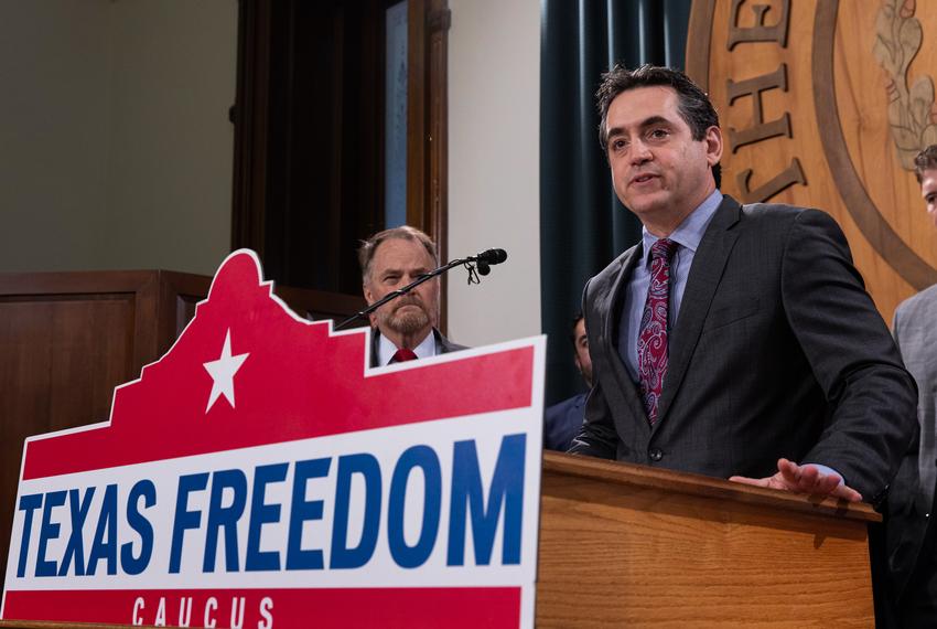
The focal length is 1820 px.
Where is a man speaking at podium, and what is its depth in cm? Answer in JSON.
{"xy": [732, 321], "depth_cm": 260.9}
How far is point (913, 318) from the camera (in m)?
3.219
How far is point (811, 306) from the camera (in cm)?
257.9
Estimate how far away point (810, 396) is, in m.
2.626
